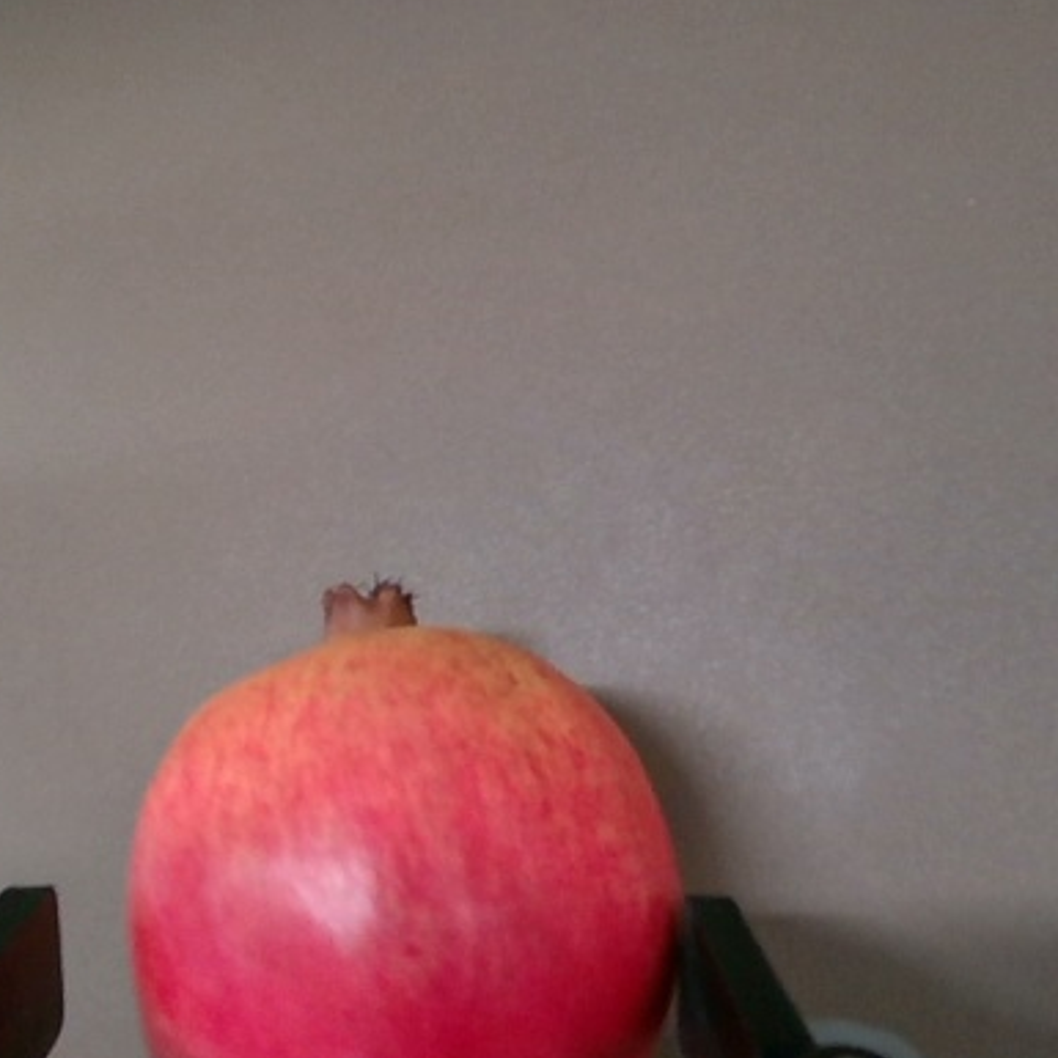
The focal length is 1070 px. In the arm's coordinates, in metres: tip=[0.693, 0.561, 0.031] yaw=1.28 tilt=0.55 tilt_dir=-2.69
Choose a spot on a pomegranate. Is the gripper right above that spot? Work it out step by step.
Pomegranate: at (402, 897)
Where the gripper would land: (379, 918)
Gap right in the image ≈ 0.021 m
Gap up in the image ≈ 0.005 m
Image right, in the arm's axes = (cos(yaw), sin(yaw)) = (cos(1.28), sin(1.28)) = (0.287, 0.958)
Image up, in the arm's axes = (-sin(yaw), cos(yaw)) = (-0.958, 0.287)
Move = gap right × image right + gap up × image up = 0.021 × (0.287, 0.958) + 0.005 × (-0.958, 0.287) = (0.001, 0.022) m
Target = tip + move = (0.693, 0.561) + (0.001, 0.022) = (0.694, 0.583) m
Distance to move = √(0.001² + 0.022²) = 0.022 m
Lined up (within 0.02 m)? 0.022 ≥ 0.02, so no
